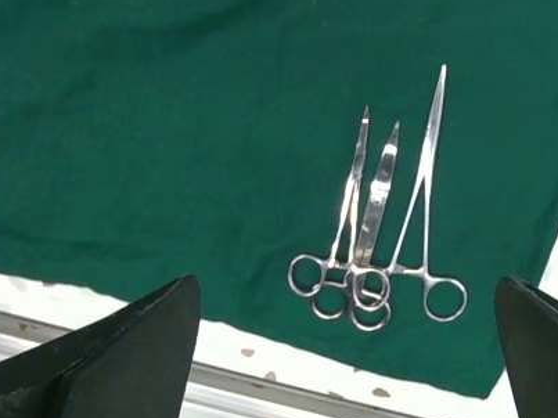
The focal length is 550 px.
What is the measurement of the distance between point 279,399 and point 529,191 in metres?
0.226

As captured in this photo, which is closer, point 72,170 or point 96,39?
point 96,39

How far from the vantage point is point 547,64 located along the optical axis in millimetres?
279

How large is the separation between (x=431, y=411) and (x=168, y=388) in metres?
0.295

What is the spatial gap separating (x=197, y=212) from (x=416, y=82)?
0.517 feet

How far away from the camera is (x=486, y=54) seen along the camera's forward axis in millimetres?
286

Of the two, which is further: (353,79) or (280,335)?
(280,335)

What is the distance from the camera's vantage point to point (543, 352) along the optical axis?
0.105 meters

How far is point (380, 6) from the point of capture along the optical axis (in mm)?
293

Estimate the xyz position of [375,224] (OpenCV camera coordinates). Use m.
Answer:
(0.060, 0.010, 0.330)

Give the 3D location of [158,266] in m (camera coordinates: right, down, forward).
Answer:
(-0.079, 0.038, 0.374)

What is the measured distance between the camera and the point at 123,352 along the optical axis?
4.09 inches

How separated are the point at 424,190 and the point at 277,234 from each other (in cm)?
9.6

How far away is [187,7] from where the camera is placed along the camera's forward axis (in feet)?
1.027

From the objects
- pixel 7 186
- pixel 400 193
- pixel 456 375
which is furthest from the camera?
pixel 7 186

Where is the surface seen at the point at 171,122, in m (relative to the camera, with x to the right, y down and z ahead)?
(-0.064, -0.052, 0.343)

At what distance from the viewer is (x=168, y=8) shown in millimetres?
315

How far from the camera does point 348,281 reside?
1.133 ft

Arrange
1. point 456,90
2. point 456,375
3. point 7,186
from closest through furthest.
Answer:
point 456,90
point 456,375
point 7,186

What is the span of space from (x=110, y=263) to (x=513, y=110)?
0.275 meters

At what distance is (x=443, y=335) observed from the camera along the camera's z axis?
0.342 metres

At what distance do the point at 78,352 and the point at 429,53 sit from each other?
25.5 cm

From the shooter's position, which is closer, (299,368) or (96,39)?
(96,39)
